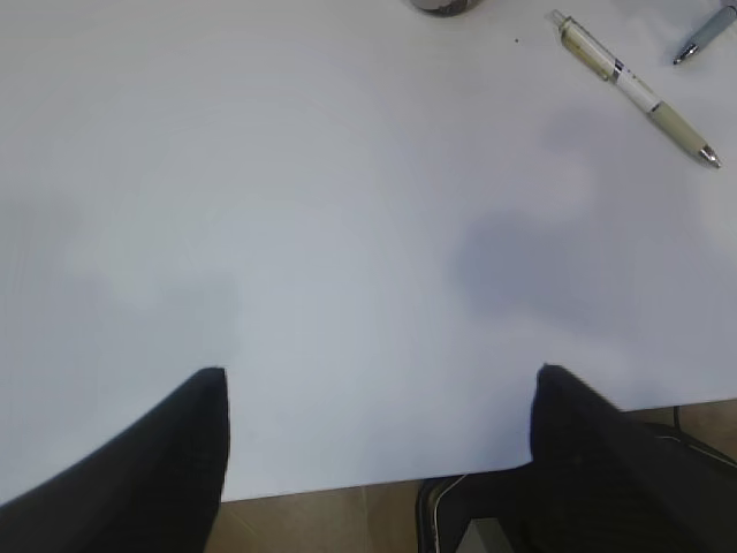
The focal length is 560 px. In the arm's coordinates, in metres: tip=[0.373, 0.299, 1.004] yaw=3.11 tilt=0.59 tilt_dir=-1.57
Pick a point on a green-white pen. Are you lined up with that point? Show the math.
Green-white pen: pixel (584, 46)
Going straight down, the gripper lands at: (383, 393)
Offset right in the image ≈ 0.134 m
Offset up in the image ≈ 0.227 m
Image right, in the arm's axes = (cos(yaw), sin(yaw)) = (cos(3.11), sin(3.11)) = (-1.000, 0.032)
Image up, in the arm's axes = (-sin(yaw), cos(yaw)) = (-0.032, -1.000)
Move = offset right × image right + offset up × image up = 0.134 × (-1.000, 0.032) + 0.227 × (-0.032, -1.000) = (-0.141, -0.223) m
Target = tip + move = (0.373, 0.299) + (-0.141, -0.223) = (0.232, 0.076) m
Distance to move = √((-0.141)² + (-0.223)²) = 0.264 m
Lined up (within 0.02 m)? 0.264 ≥ 0.02, so no
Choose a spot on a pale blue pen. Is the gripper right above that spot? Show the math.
Pale blue pen: pixel (705, 39)
Going straight down, the gripper lands at: (383, 393)
Offset right in the image ≈ 0.214 m
Offset up in the image ≈ 0.231 m
Image right, in the arm's axes = (cos(yaw), sin(yaw)) = (cos(3.11), sin(3.11)) = (-1.000, 0.032)
Image up, in the arm's axes = (-sin(yaw), cos(yaw)) = (-0.032, -1.000)
Move = offset right × image right + offset up × image up = 0.214 × (-1.000, 0.032) + 0.231 × (-0.032, -1.000) = (-0.221, -0.224) m
Target = tip + move = (0.373, 0.299) + (-0.221, -0.224) = (0.152, 0.075) m
Distance to move = √((-0.221)² + (-0.224)²) = 0.315 m
Lined up (within 0.02 m)? 0.315 ≥ 0.02, so no
